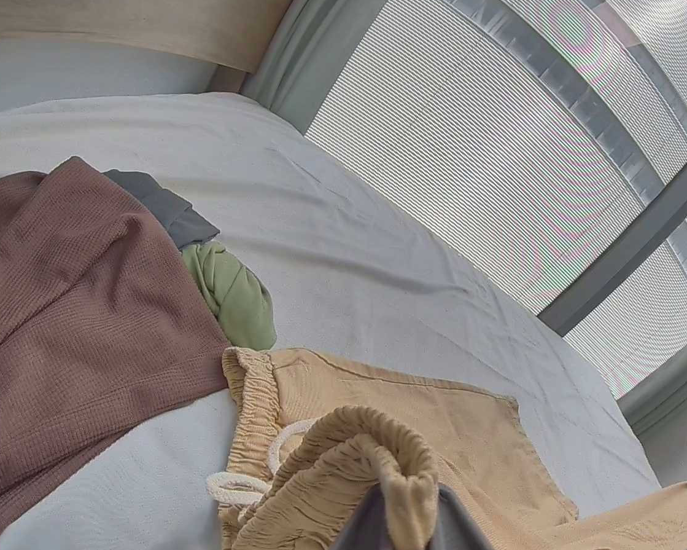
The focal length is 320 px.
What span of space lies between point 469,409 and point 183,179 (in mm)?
520

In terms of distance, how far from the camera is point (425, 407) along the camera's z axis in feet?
1.17

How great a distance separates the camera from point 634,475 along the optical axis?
1.762 feet

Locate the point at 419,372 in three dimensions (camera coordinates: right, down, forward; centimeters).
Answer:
(10.0, 13.1, 40.9)

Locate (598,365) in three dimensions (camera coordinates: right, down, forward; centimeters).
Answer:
(128.6, 43.6, 124.9)

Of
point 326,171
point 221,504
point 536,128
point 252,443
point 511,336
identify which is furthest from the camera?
point 536,128

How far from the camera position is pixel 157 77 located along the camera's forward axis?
2.220 feet

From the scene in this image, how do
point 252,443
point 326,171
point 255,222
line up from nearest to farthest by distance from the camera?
point 252,443 < point 255,222 < point 326,171

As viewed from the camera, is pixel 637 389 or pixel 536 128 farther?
pixel 637 389

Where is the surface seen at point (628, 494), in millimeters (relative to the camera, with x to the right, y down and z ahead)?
(657, 505, 444)

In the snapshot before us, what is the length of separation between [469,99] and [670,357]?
5.391 ft

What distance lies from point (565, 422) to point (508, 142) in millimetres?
982

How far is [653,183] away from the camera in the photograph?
3.197ft

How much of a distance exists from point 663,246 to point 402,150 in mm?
1227

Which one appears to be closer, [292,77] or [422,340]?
[422,340]

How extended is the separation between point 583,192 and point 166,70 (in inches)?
57.23

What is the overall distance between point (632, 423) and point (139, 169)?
2.23m

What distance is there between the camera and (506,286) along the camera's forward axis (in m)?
1.28

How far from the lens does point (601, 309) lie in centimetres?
114.7

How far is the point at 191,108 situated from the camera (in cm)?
67.4

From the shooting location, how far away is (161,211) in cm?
28.2

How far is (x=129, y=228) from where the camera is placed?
0.23 metres

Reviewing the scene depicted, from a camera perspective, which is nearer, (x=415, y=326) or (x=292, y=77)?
(x=415, y=326)
